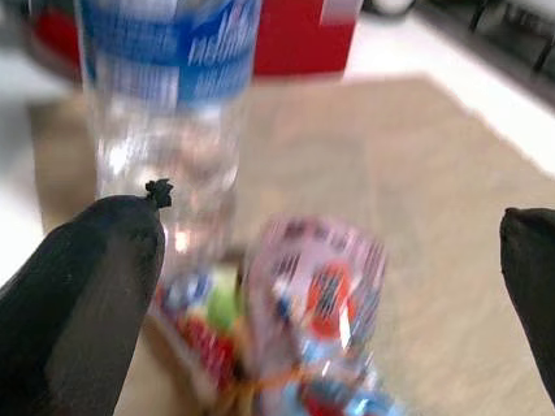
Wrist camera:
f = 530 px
Ranking the spot at pixel (443,183) and the bottle located at (170,29) by depth, the farther comes out as the spot at pixel (443,183).
Measured point to point, the bottle located at (170,29) and the spot at pixel (189,99) are 1in apart.
The distance from the camera to the spot at pixel (189,99) is 7in.
The camera sees the spot at pixel (208,251) at a depth of 9in.
Compared with the spot at pixel (338,131), the spot at pixel (462,30) is farther from the lens by 6in.
